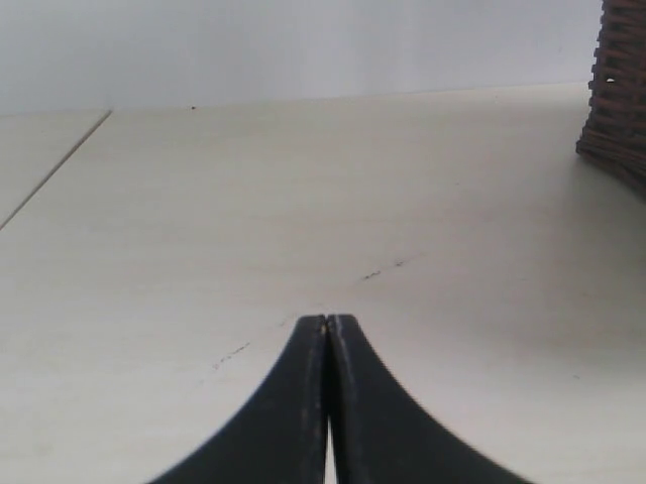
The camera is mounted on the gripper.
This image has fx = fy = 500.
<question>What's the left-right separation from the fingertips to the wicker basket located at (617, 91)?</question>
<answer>240 millimetres to the right.</answer>
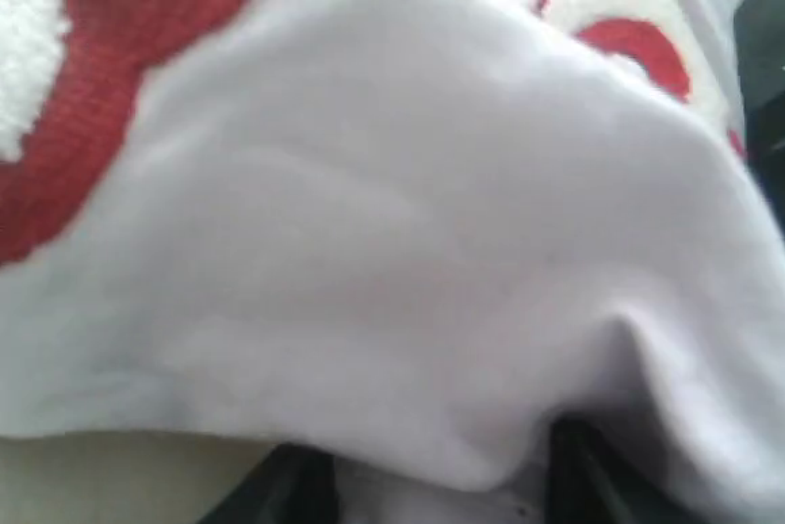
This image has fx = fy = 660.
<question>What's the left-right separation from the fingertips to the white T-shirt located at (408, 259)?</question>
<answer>5 millimetres to the left.</answer>
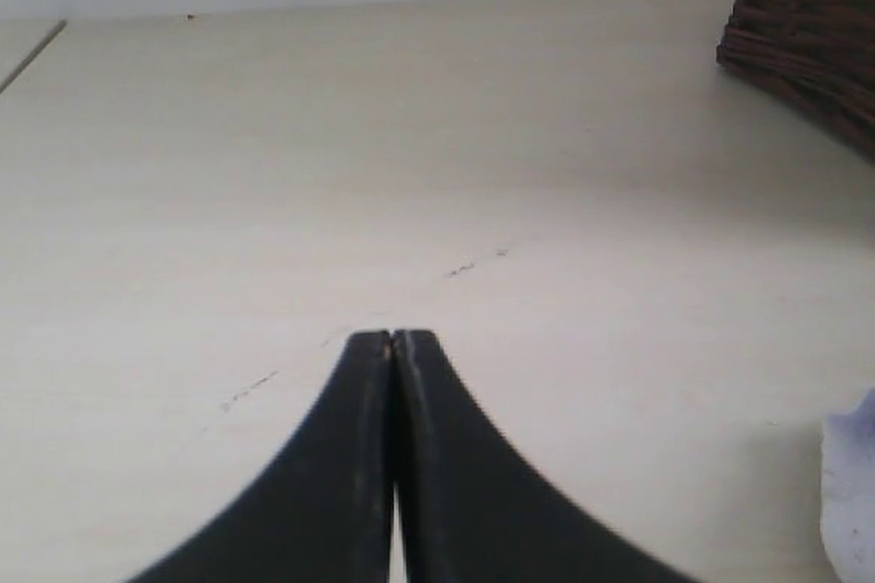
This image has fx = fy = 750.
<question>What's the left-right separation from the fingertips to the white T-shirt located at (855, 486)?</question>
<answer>162 millimetres to the right.</answer>
